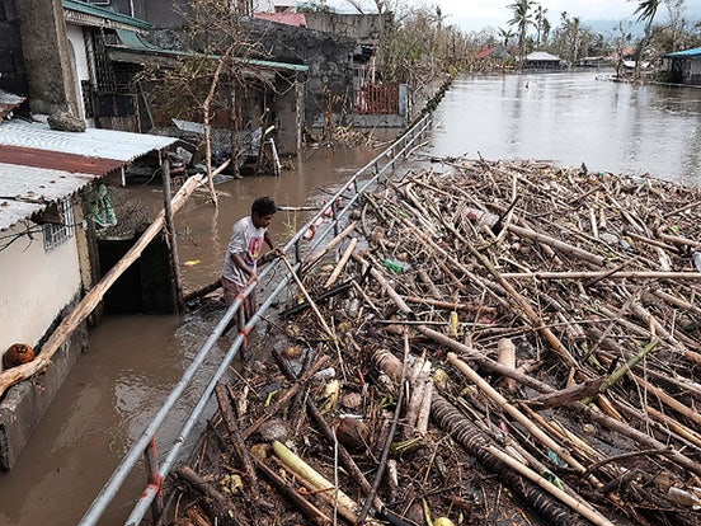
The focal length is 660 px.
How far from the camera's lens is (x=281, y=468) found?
16.8 feet

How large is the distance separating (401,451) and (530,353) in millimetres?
2650

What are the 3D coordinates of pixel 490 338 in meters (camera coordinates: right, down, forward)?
(1.62, 0.86, 7.56)

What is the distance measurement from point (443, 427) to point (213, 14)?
44.7 ft

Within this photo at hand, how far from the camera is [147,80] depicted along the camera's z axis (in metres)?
17.5

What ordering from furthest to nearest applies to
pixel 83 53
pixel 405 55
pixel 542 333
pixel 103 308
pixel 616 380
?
1. pixel 405 55
2. pixel 83 53
3. pixel 103 308
4. pixel 542 333
5. pixel 616 380

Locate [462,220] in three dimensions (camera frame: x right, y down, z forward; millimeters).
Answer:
(1944, -742, 11261)

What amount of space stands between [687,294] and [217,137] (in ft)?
42.8

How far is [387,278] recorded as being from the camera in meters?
8.79

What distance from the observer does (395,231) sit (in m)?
11.1

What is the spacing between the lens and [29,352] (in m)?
6.68

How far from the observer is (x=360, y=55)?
3130 cm

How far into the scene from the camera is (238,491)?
4853mm

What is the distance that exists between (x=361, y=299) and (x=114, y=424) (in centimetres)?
317

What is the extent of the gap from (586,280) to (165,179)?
223 inches

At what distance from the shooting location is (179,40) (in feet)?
60.9

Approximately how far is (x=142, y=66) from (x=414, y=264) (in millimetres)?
11580

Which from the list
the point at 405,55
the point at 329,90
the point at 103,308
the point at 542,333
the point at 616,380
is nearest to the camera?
the point at 616,380

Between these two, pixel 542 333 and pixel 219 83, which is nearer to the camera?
pixel 542 333

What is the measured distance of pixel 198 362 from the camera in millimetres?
4582

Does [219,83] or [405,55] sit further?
[405,55]

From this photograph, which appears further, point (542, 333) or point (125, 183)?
point (125, 183)

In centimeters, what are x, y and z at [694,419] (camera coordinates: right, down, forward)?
(312, 142, 593)
